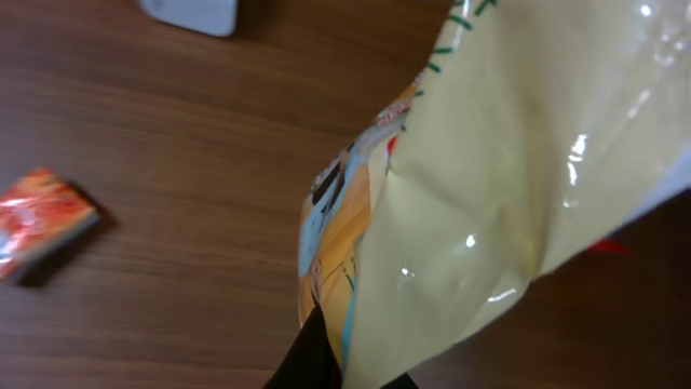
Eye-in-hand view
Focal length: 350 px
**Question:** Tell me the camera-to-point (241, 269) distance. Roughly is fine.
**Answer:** 31 cm.

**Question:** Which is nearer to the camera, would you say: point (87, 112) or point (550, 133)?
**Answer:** The nearer one is point (550, 133).

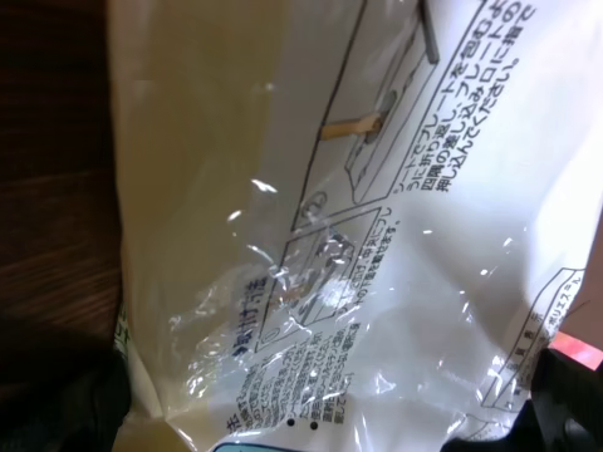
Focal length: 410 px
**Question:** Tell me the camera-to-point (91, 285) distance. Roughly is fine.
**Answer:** 8 cm.

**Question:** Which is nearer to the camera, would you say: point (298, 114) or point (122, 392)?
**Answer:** The nearer one is point (298, 114).

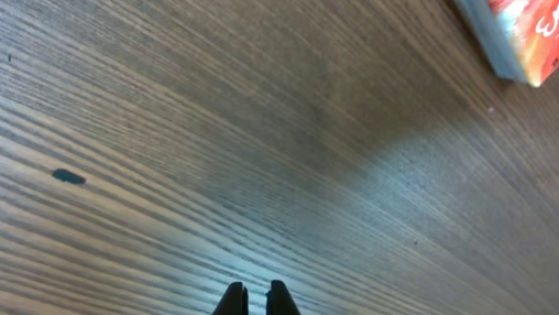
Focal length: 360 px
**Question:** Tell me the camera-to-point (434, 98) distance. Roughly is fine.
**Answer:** 20 cm.

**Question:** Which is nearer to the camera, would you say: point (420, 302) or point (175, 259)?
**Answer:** The nearer one is point (175, 259).

